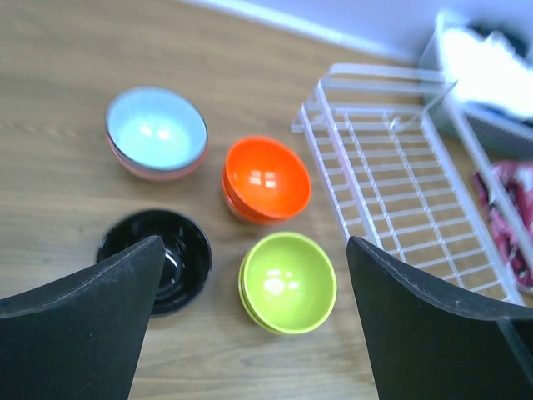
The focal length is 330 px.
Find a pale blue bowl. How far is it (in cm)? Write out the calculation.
Location: (156, 128)
Edges: (107, 128), (206, 128)
Span in the image = 206 − 107 = 99 px
Actual span ≈ 11.0 cm
Depth = focal length × actual span ÷ span in the image = 330 × 11.0 ÷ 99 = 36.7 cm
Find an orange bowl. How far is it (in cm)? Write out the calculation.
Location: (267, 175)
Edges: (227, 156), (309, 198)
Span in the image = √((309 − 227)² + (198 − 156)²) = 92 px
Actual span ≈ 11.4 cm
Depth = focal length × actual span ÷ span in the image = 330 × 11.4 ÷ 92 = 40.9 cm
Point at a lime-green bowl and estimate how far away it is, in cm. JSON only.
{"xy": [289, 282], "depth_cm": 41.5}
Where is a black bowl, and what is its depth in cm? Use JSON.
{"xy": [187, 249], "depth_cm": 37.4}
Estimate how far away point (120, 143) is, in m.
0.37
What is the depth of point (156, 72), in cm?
49.6
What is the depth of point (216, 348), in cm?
37.0
